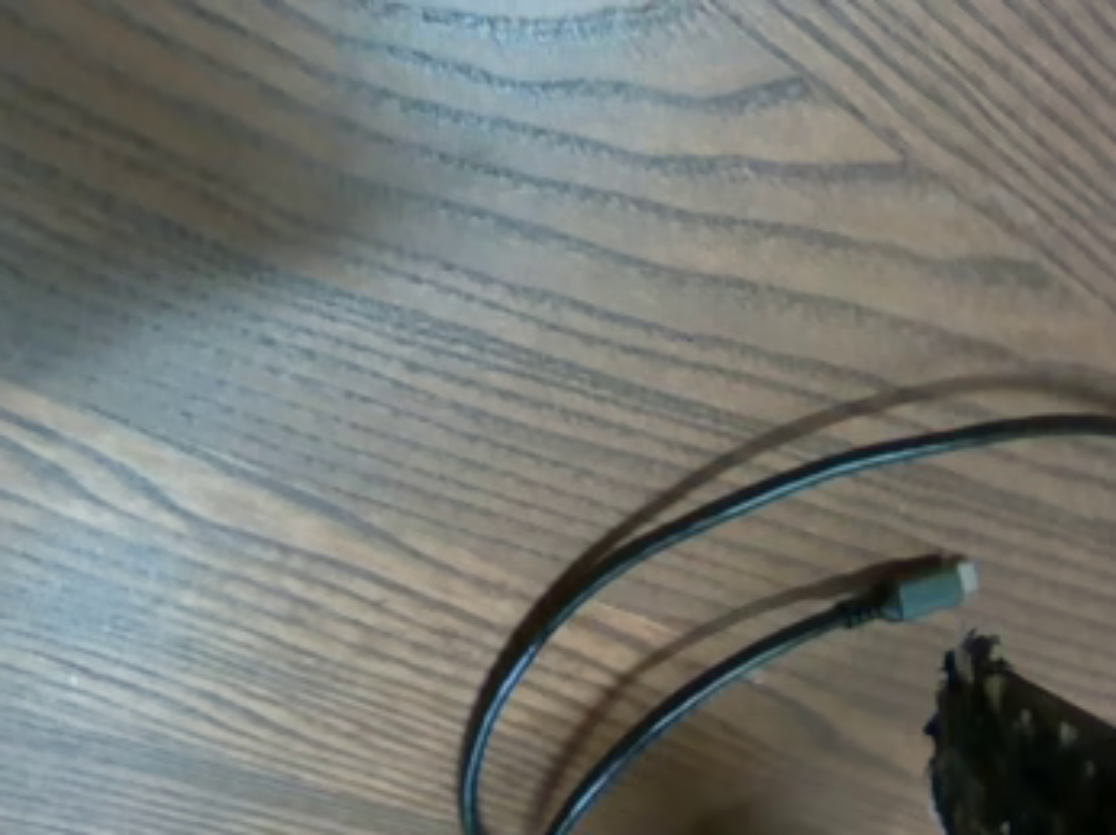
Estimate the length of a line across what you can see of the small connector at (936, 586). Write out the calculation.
Actual size ≈ 2.6 cm
Edge pixels: (882, 604), (974, 574)
Size in pixels = √((974 − 882)² + (604 − 574)²) = 97 px
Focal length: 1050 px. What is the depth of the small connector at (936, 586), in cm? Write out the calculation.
Distance = focal length × actual size / size in pixels = 1050 × 2.6 / 97 = 28.1 cm
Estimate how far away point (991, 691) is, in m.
0.09
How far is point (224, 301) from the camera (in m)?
0.19
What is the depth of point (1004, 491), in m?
0.27
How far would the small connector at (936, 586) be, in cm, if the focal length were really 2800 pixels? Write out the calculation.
Distance = focal length × actual size / size in pixels = 2800 × 2.6 / 97 = 75.1 cm
